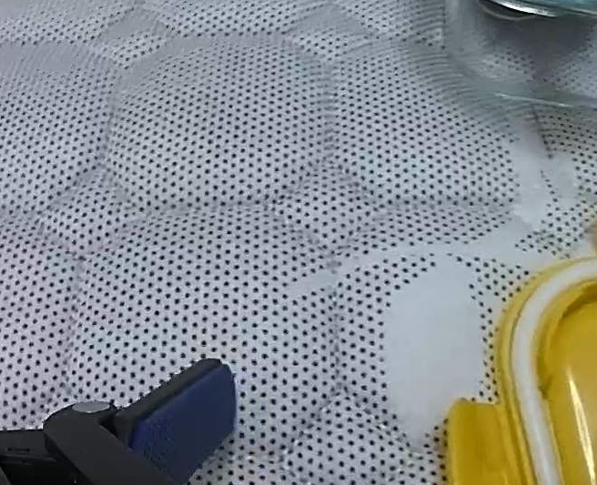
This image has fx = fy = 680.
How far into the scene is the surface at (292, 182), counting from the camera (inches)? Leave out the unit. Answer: 8.0
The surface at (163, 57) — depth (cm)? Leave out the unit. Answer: 22.9
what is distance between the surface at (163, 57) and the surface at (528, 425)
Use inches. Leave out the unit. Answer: 6.6
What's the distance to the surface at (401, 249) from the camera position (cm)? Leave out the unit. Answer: 19.0
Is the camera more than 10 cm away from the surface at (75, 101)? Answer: yes
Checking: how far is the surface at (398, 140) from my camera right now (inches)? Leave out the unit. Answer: 8.2
